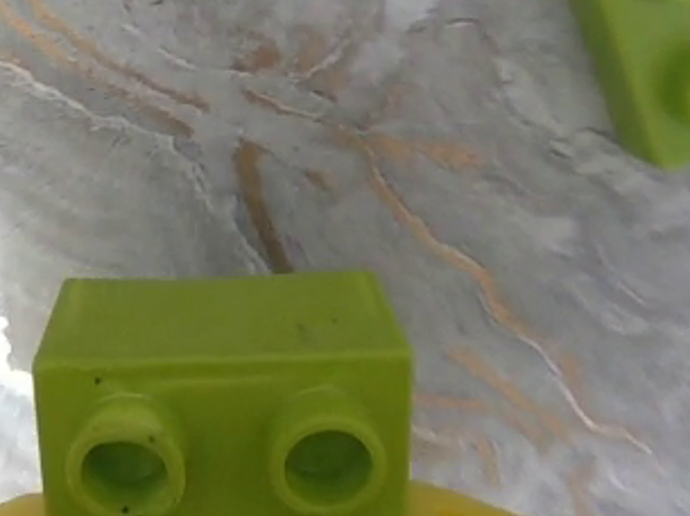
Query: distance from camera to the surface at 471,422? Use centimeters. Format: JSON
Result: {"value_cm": 12.7}
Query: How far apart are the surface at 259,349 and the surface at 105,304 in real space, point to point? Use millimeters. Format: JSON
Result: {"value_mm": 18}
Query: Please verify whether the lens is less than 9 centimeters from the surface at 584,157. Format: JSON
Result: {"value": false}
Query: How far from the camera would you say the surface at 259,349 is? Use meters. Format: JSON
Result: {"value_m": 0.073}
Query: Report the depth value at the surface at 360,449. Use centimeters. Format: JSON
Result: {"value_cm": 7.6}
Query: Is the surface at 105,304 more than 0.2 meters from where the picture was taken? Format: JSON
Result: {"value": false}
